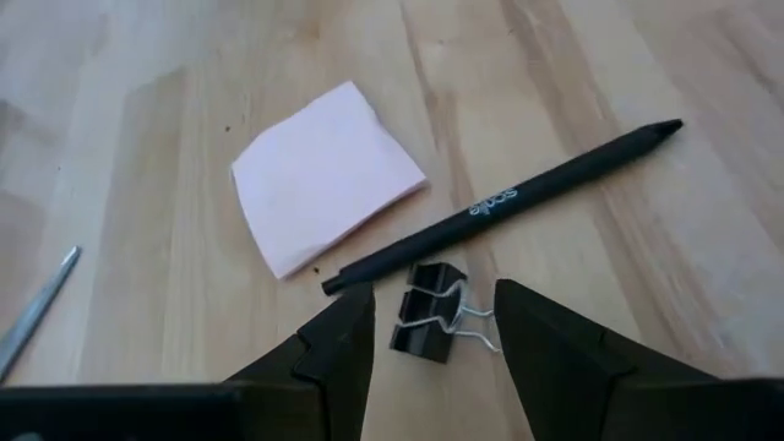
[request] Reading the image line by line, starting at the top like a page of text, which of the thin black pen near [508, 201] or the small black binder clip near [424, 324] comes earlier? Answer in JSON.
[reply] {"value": "the thin black pen"}
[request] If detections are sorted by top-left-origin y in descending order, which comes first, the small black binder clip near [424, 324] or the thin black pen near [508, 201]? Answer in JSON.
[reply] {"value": "the small black binder clip"}
